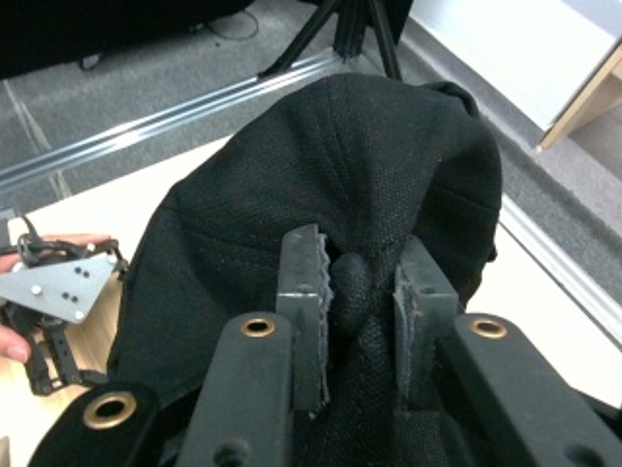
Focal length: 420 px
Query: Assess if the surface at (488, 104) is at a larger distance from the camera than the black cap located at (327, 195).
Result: Yes
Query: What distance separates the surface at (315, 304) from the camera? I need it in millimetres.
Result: The depth of the surface at (315, 304) is 78 millimetres.
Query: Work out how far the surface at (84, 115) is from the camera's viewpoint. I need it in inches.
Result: The z-distance from the camera to the surface at (84, 115) is 54.5 inches.
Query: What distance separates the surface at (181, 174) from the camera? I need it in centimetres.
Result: The camera sees the surface at (181, 174) at a depth of 53.9 centimetres.
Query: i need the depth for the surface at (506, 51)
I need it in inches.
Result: The surface at (506, 51) lies at roughly 55.7 inches from the camera.
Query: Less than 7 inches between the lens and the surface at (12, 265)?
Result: No
